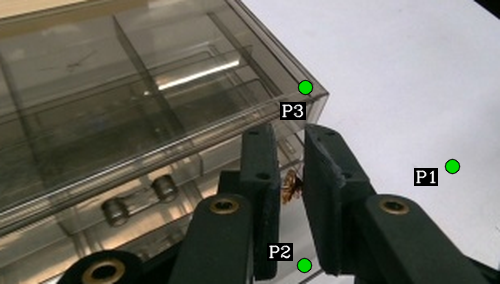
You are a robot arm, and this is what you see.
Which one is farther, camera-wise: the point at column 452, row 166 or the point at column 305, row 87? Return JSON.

{"value": "point at column 452, row 166"}

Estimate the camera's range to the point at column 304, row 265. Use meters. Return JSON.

{"value_m": 0.245}

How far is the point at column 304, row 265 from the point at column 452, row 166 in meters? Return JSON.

{"value_m": 0.175}

